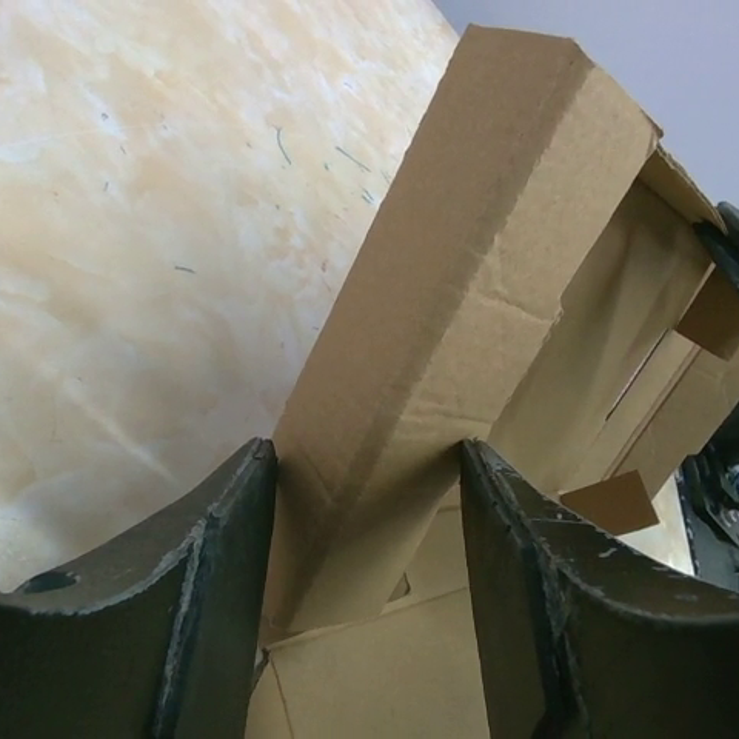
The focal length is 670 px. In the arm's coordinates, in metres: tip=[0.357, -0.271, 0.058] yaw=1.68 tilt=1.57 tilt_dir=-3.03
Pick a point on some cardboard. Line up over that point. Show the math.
Cardboard: at (530, 150)
Where the gripper would land: (366, 456)
Offset right in the image ~ -0.020 m, after correcting for the viewing angle (in raw pixels, the point is right of the landing spot)
Offset up in the image ~ 0.021 m
Image right, in the arm's axes = (cos(yaw), sin(yaw)) = (cos(1.68), sin(1.68)) = (-0.109, 0.994)
Image up, in the arm's axes = (-sin(yaw), cos(yaw)) = (-0.994, -0.109)
Move = offset right * image right + offset up * image up = -0.020 * (-0.109, 0.994) + 0.021 * (-0.994, -0.109) = (-0.019, -0.022) m
New position = tip + move = (0.357, -0.271) + (-0.019, -0.022) = (0.338, -0.293) m
Distance to move = sqrt((-0.019)**2 + (-0.022)**2) = 0.029 m
Lined up before moving (within 0.02 m)? 0.029 >= 0.02, so no
